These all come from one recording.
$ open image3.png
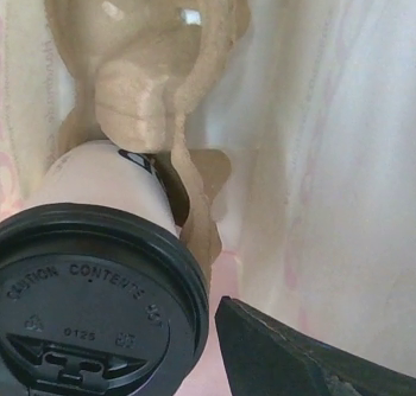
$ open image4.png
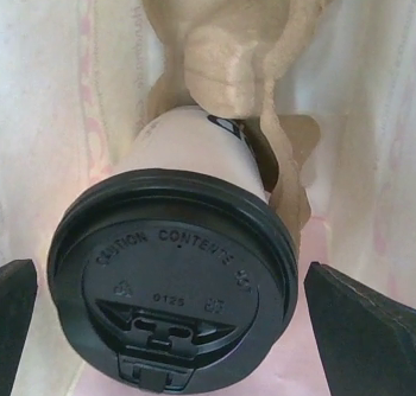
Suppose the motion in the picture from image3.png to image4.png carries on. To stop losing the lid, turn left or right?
Right

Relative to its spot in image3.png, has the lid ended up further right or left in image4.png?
Right

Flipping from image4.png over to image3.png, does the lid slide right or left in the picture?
Left

